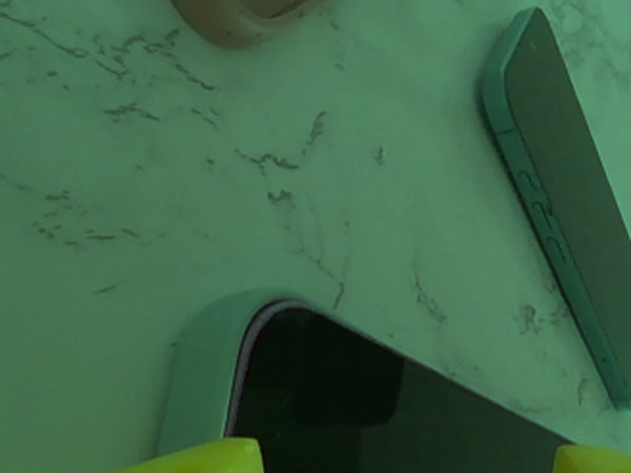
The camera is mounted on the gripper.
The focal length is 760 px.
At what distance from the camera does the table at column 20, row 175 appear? 10.1 centimeters
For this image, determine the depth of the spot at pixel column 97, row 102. 11.3 centimeters
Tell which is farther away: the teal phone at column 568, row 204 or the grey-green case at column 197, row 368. the teal phone
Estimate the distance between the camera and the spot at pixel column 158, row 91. 12.3 centimeters
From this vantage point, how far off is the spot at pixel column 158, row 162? 12.0 centimeters
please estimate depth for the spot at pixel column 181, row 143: 12.4 centimeters
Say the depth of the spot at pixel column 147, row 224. 11.5 centimeters
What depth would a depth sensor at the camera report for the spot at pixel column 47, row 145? 10.5 centimeters
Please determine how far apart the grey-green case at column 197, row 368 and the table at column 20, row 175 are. 3.5 centimeters
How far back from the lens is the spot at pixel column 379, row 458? 12.1 centimeters
